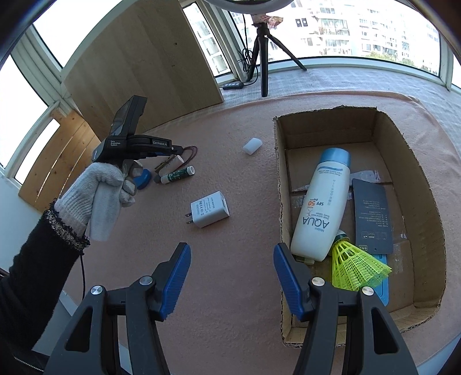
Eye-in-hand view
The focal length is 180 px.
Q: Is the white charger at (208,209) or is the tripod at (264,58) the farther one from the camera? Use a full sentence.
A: Measured from the camera, the farther of the white charger at (208,209) and the tripod at (264,58) is the tripod.
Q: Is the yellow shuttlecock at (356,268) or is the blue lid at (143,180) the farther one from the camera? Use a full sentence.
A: Measured from the camera, the farther of the yellow shuttlecock at (356,268) and the blue lid at (143,180) is the blue lid.
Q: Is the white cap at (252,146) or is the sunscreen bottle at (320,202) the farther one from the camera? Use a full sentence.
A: Measured from the camera, the farther of the white cap at (252,146) and the sunscreen bottle at (320,202) is the white cap.
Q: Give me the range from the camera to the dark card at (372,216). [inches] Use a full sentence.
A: In this image, the depth of the dark card at (372,216) is roughly 6 in.
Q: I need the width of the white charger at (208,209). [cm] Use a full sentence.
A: The width of the white charger at (208,209) is 5 cm.
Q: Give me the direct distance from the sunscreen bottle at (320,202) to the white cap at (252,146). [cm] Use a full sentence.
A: The vector from the sunscreen bottle at (320,202) to the white cap at (252,146) has a length of 16 cm.
